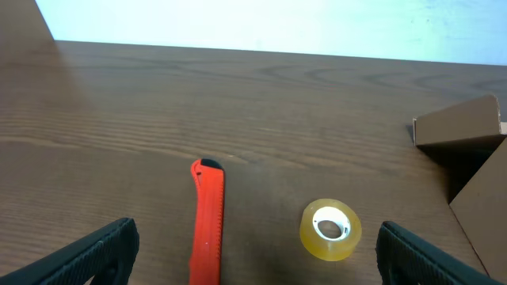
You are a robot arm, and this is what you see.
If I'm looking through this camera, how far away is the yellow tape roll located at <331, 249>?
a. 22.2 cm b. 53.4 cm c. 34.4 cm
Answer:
a
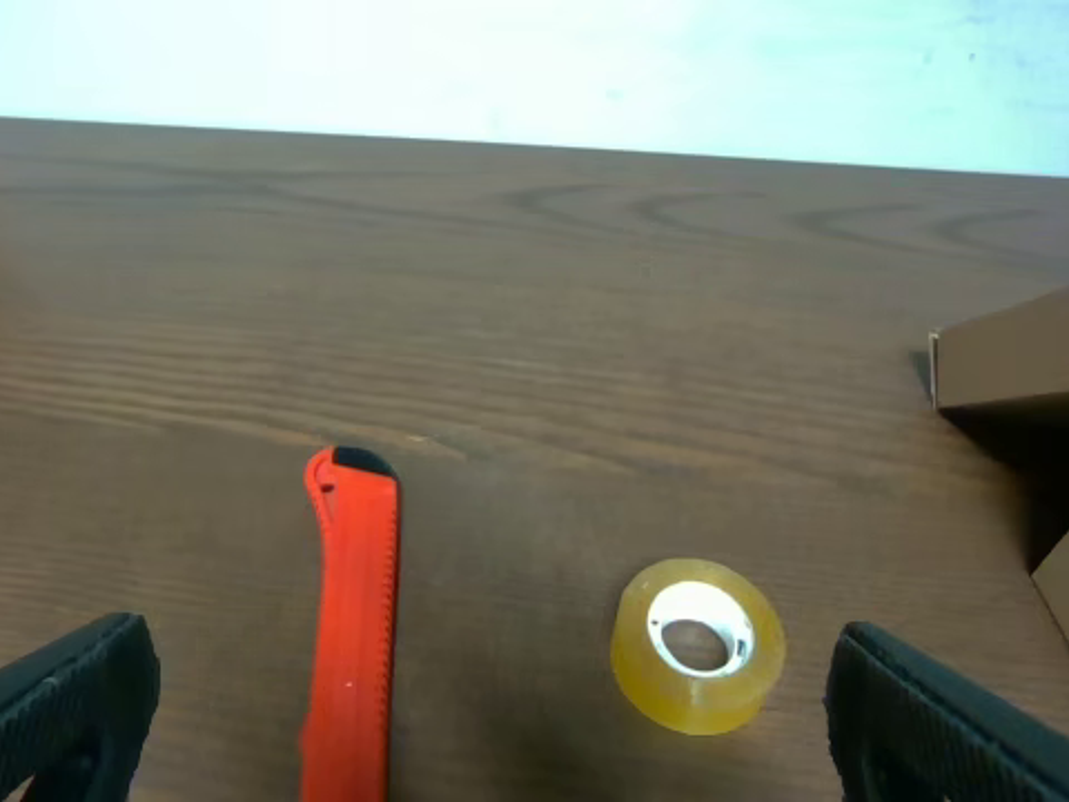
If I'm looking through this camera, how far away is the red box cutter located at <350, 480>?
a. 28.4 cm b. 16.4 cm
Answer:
a
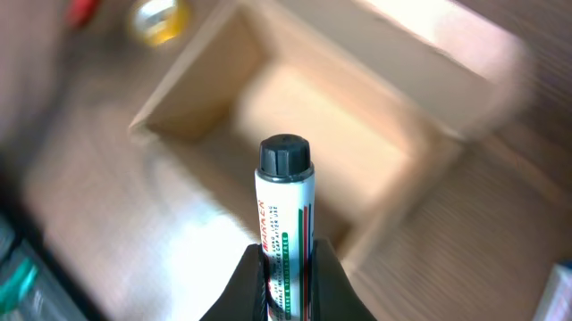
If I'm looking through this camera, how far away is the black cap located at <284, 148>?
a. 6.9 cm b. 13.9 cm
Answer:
a
